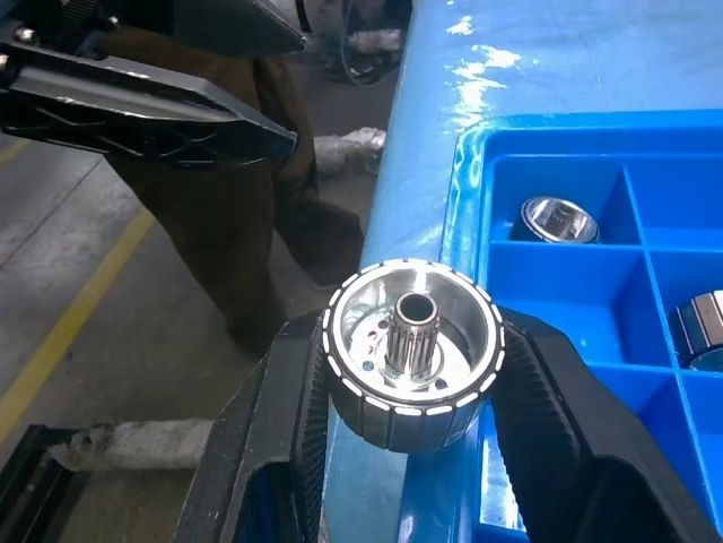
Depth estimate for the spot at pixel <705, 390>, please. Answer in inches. 5.3 inches
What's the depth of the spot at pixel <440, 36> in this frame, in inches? 15.1 inches
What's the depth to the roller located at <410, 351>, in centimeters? 8.3 centimeters
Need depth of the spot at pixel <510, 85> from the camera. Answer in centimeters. 31.6 centimeters
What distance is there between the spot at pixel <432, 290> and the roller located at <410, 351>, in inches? 0.7 inches
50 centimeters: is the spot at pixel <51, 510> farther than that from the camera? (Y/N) Y
